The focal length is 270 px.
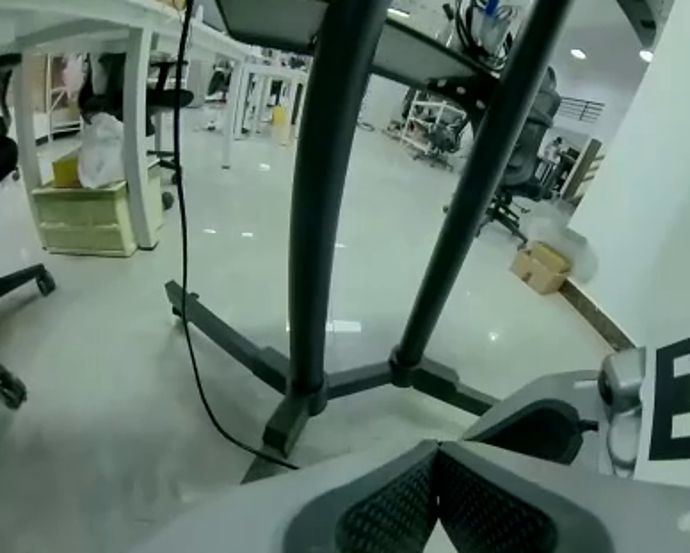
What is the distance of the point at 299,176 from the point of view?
0.254 meters

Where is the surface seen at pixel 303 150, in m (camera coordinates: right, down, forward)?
(-0.041, -0.112, 0.243)

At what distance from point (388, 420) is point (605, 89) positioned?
19.150ft

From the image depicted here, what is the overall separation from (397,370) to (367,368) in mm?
57

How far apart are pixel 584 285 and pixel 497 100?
129.4 centimetres

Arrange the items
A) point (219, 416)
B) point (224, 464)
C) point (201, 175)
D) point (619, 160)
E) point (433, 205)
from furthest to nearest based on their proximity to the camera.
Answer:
point (433, 205), point (201, 175), point (619, 160), point (219, 416), point (224, 464)

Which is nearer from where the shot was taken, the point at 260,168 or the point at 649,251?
the point at 649,251

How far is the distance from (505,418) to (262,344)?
0.599 m

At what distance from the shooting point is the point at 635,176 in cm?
75.6

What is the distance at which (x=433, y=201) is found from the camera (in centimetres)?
200.5

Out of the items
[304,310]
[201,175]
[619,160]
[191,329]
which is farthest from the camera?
[201,175]

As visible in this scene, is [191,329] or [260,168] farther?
[260,168]

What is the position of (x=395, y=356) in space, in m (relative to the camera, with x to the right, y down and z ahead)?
(0.091, 0.150, 0.485)

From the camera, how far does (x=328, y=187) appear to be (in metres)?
0.256

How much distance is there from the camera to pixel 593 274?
37.80 inches

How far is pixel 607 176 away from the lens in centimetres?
91.5

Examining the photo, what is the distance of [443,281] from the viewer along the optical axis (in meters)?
0.377

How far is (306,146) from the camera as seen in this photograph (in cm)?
24.0

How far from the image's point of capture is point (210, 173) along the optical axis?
169.8cm

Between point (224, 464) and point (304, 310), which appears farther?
point (224, 464)

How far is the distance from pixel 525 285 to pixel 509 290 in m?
0.180

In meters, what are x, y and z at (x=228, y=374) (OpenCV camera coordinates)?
(-0.256, 0.199, 0.565)

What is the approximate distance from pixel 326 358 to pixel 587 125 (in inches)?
216.82
